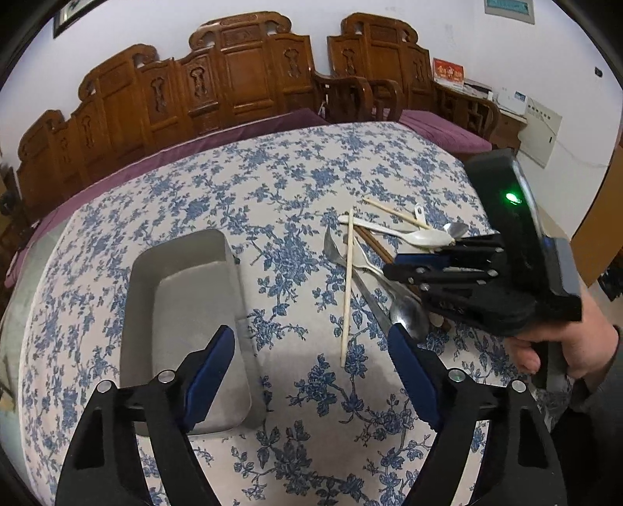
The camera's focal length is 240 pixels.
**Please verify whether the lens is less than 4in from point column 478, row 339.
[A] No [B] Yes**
A

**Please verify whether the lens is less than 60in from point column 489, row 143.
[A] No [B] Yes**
B

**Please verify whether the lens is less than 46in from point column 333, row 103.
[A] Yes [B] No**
A

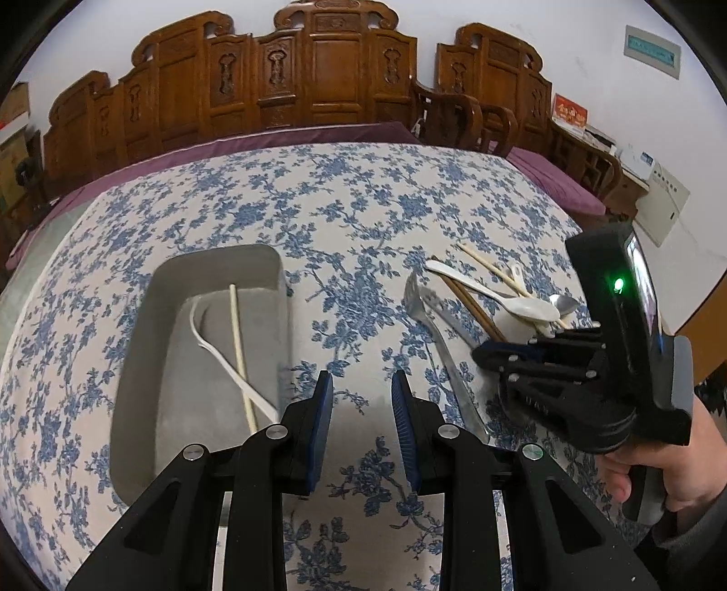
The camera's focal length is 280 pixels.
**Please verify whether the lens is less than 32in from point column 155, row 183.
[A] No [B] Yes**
B

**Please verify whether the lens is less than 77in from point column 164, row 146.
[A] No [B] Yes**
B

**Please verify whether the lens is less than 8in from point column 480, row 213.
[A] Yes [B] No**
B

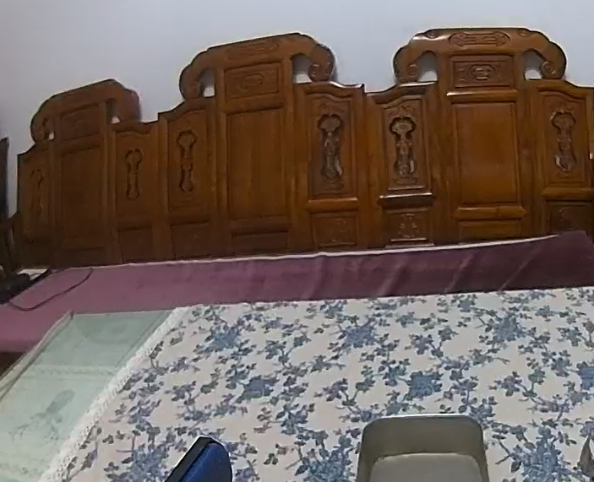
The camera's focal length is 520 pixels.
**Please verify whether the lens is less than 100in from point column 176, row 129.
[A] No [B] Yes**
B

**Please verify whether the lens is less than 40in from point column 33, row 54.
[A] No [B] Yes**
A

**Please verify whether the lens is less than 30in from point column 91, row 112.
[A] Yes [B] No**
B

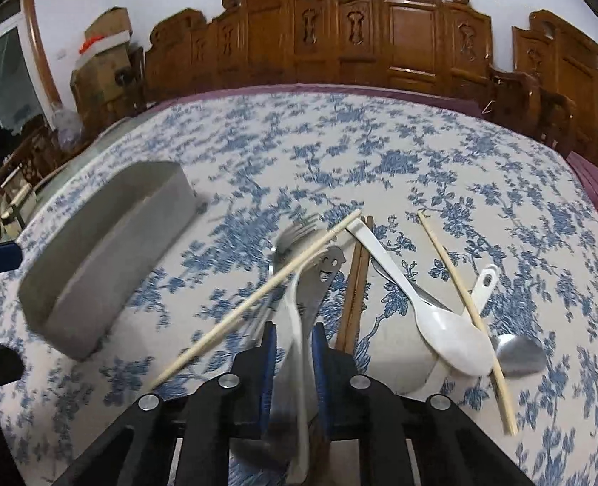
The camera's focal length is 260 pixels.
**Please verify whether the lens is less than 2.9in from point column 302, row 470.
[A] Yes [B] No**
B

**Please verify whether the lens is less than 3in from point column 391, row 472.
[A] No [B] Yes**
B

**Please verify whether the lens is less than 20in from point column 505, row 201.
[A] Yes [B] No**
A

